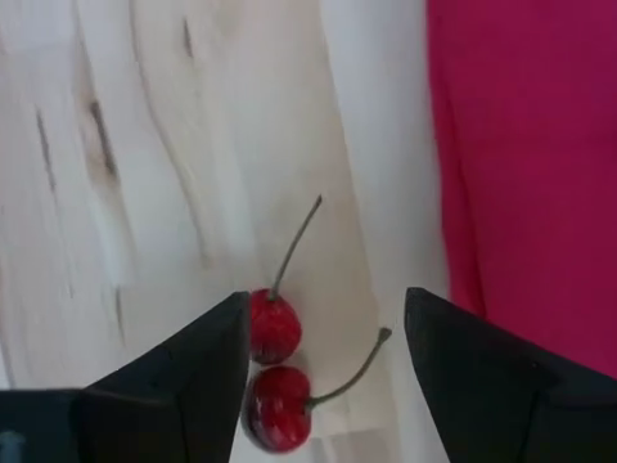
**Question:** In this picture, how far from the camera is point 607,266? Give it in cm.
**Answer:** 12.4 cm

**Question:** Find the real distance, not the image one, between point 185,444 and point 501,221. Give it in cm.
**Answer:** 10.3 cm

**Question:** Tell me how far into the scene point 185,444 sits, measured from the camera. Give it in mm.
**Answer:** 59 mm

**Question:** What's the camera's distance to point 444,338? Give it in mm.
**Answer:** 85 mm

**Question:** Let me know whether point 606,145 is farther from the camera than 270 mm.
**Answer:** no

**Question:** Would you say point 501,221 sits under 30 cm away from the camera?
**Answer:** yes

